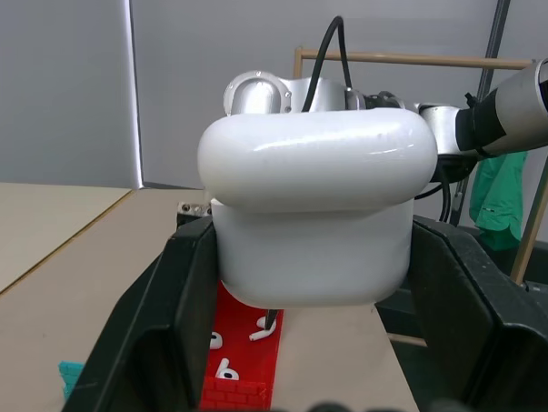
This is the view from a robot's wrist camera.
What is the true 3D distance from point <300, 91> to the case at <315, 216>?

~20 cm

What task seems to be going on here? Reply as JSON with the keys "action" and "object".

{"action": "gripping and holding up", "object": "glossy white rounded case"}

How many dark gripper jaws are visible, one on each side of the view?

Two jaws

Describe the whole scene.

A glossy white rounded case is held up close between two dark gripper jaws above a light tan table. Behind it are a red item with white earbud-like pieces, part of a robot arm with black cables, and a green cloth near a wooden frame. Plain grey panels form the background.

Distance of point <340, 337> from the lens?

It's about 30 cm away.

Looking at this photo, what's the depth of the case at <315, 216>?

The case at <315, 216> sits about 8 cm away.

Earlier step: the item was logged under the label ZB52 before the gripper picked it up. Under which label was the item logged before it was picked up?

ZB52

Give me the range from the camera to point <310, 252>.

Around 9 cm.

